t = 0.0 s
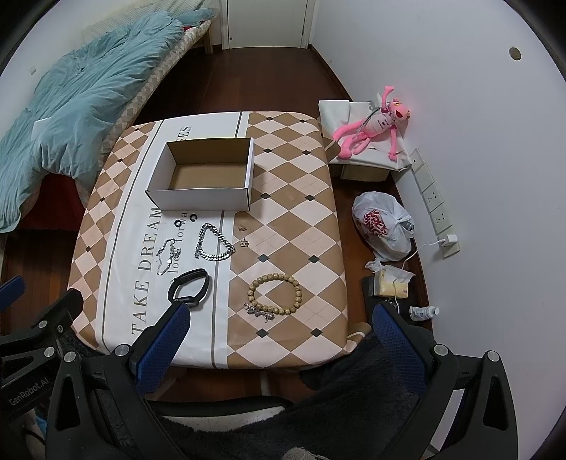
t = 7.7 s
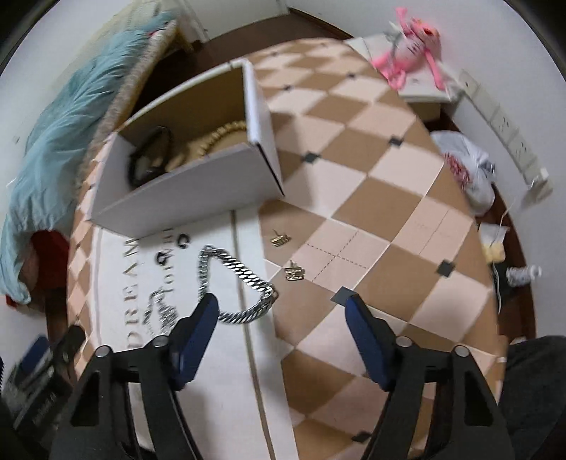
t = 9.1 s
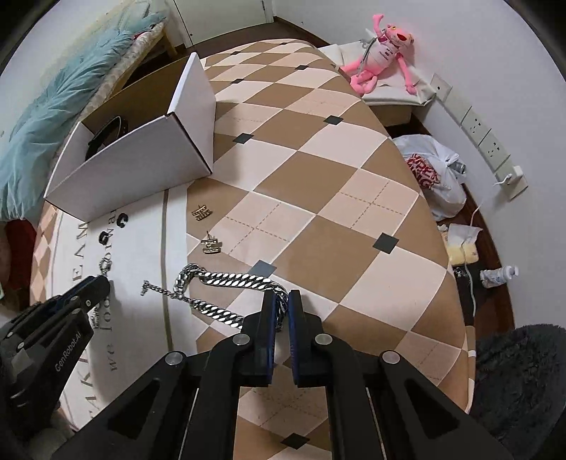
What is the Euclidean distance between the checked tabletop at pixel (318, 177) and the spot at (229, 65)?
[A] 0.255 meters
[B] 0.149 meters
[A] 0.255 meters
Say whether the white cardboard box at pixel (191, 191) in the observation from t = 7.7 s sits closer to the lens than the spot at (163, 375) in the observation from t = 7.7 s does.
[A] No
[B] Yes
[A] No
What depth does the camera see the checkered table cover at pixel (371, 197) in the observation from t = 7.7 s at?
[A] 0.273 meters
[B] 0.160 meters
[B] 0.160 meters
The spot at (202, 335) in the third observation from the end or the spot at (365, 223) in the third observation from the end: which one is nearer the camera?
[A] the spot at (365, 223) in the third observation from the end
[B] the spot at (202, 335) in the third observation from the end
[B] the spot at (202, 335) in the third observation from the end
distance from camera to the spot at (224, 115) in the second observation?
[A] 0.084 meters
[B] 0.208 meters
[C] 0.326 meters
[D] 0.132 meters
[B] 0.208 meters
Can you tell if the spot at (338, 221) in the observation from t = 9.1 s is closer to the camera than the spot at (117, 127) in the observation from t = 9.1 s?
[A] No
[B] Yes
[B] Yes
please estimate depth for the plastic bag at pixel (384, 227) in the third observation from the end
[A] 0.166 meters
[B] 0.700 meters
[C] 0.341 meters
[B] 0.700 meters
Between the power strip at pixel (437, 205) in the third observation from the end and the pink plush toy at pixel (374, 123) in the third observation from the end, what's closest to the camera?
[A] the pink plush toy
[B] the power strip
[B] the power strip
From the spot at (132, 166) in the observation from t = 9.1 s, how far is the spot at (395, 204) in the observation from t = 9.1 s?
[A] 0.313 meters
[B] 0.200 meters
[B] 0.200 meters
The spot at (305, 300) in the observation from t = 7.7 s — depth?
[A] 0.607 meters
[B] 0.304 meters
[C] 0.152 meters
[C] 0.152 meters
